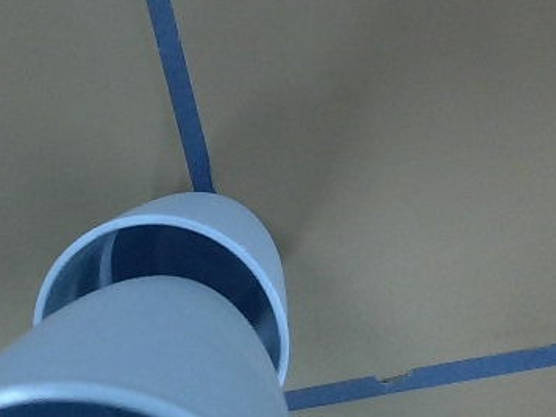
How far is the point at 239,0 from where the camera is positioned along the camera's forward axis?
291mm

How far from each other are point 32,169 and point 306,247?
125 mm

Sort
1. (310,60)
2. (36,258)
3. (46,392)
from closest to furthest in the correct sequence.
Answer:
(46,392) < (310,60) < (36,258)

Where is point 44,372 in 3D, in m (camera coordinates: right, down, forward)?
(-0.041, 0.029, 0.125)

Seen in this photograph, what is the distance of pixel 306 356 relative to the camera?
0.319 meters

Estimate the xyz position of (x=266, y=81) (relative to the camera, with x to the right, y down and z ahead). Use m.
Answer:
(-0.005, -0.052, 0.297)

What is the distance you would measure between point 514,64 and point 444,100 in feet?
0.098

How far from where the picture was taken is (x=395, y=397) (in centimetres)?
32.0

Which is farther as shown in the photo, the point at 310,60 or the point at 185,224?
the point at 310,60

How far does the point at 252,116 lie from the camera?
0.985ft

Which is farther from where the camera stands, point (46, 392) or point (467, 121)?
point (467, 121)

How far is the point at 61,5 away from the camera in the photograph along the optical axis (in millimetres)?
297

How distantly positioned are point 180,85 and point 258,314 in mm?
101

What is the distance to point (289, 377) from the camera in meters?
0.322

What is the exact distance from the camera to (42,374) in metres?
0.125

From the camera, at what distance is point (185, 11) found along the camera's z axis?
29.4 centimetres

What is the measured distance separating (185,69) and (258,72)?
0.100 ft

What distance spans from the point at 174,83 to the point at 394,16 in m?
0.093

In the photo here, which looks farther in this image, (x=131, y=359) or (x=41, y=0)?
(x=41, y=0)

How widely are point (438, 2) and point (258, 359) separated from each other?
17.4 centimetres

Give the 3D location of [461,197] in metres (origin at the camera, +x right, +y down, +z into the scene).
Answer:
(0.075, -0.004, 0.300)

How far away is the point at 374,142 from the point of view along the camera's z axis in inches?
11.75

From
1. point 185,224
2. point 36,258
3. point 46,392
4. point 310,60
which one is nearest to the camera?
point 46,392
